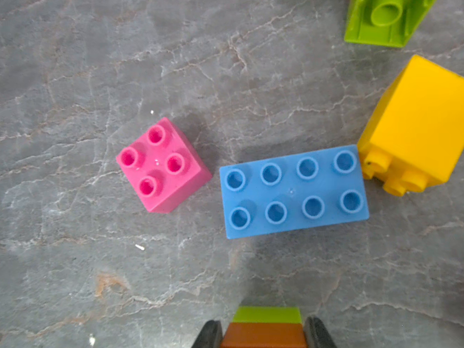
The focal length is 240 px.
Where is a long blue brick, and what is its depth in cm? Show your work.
Pixel: (293, 191)
Edge pixels: (223, 203), (363, 181)
Size in the image = √((363 - 223)² + (203 - 181)²) = 142 px
True size ≈ 6.4 cm
Depth = focal length × true size / size in the image = 240 × 6.4 / 142 = 10.8 cm
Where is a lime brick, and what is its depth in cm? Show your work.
Pixel: (267, 314)
Edge pixels: (235, 314), (301, 315)
Size in the image = √((301 - 235)² + (315 - 314)²) = 66 px
True size ≈ 3.1 cm
Depth = focal length × true size / size in the image = 240 × 3.1 / 66 = 11.3 cm
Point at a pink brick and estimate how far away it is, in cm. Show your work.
Pixel: (161, 165)
Edge pixels: (134, 189), (191, 146)
Size in the image = √((191 - 134)² + (189 - 146)²) = 71 px
True size ≈ 3.3 cm
Depth = focal length × true size / size in the image = 240 × 3.3 / 71 = 11.2 cm
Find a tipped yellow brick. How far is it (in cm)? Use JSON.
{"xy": [421, 126], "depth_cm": 9.3}
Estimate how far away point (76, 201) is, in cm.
13.6
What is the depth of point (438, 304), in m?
0.114
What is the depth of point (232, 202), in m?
0.110
